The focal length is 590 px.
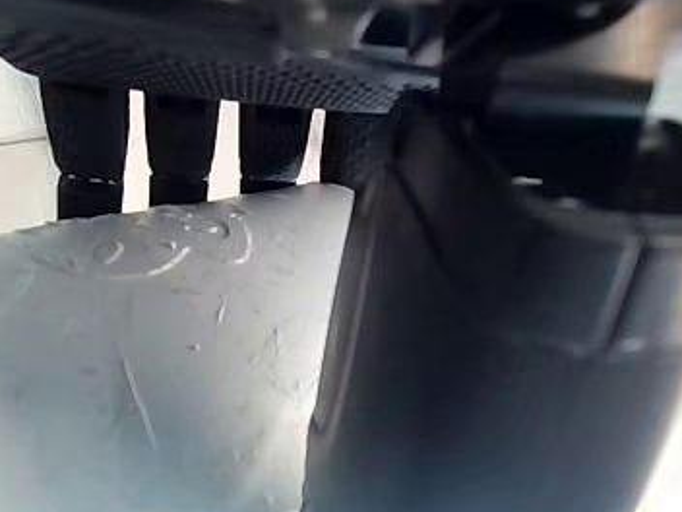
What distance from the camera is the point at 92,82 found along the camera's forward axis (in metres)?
0.09

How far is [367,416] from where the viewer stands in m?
0.06

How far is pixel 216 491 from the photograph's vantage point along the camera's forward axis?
0.295ft

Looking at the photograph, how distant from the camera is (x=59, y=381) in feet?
0.28

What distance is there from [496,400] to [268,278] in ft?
0.21

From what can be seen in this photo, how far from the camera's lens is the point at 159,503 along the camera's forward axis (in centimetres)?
8.6

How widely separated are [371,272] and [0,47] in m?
0.06

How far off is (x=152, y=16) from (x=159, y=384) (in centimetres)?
5.9

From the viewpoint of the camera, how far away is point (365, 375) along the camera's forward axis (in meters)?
0.06

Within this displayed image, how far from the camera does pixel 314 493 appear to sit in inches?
2.99

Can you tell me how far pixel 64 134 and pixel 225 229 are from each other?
0.04 meters

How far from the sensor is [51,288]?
0.09 meters

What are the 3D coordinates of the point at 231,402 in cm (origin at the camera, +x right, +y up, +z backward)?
(-1.8, -2.4, -9.6)

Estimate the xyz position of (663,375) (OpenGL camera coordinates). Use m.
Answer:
(0.027, -0.010, -0.053)

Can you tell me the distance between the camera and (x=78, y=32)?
0.193 ft

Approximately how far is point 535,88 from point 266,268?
0.07 metres

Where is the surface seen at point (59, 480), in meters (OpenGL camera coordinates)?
(-0.040, -0.032, -0.080)

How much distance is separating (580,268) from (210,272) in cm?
7.3
